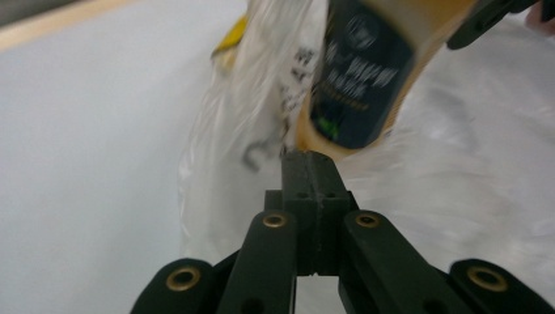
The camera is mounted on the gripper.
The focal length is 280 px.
Depth estimate for the point at <118, 149>, please.
(A) 93mm
(B) 195mm
Answer: (B)
distance camera the bag @ <458, 170>
(A) 211mm
(B) 147mm
Answer: (A)
Estimate how far the point at <219, 32> lies from the bag @ <458, 170> in the physical scene.
(A) 158mm
(B) 256mm
(C) 98mm
(D) 60mm
Answer: (B)
